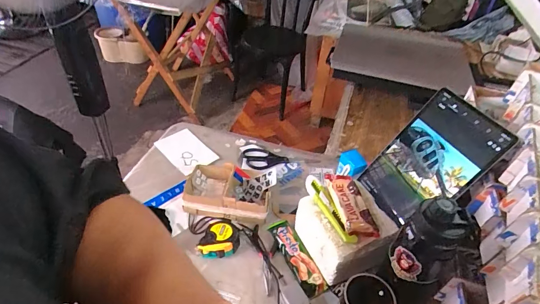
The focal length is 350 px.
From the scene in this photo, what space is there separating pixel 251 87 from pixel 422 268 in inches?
99.61

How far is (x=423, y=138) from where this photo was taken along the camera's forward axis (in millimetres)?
649

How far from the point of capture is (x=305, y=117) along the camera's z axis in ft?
7.660

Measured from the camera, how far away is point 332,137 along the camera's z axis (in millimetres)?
1037

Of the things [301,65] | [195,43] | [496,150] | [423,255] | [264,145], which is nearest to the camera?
[423,255]

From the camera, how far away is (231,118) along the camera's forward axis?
88.42 inches

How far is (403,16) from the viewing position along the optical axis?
1954 mm

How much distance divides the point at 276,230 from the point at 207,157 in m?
0.286

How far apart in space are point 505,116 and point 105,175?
68.5cm

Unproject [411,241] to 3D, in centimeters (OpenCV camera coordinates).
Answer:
(21.0, 13.3, 51.6)

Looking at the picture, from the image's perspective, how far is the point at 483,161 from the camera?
575 millimetres

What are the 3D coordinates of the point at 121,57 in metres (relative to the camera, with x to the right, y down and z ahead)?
(-1.146, -0.723, 2.675)

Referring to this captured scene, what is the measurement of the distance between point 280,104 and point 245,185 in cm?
184.2

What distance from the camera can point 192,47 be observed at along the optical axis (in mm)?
2705

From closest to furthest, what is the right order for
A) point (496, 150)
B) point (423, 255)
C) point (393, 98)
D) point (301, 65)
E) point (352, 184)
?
point (423, 255) → point (496, 150) → point (352, 184) → point (393, 98) → point (301, 65)

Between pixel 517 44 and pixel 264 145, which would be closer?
pixel 264 145

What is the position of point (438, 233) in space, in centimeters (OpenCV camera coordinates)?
(22.9, 11.1, 47.2)

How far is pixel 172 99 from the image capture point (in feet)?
7.380

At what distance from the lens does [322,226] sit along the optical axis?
0.636 metres

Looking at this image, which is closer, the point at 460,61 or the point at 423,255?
the point at 423,255

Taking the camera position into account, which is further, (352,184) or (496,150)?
(352,184)

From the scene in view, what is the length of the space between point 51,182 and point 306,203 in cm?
48.7

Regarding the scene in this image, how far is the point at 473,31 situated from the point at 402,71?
0.865 metres
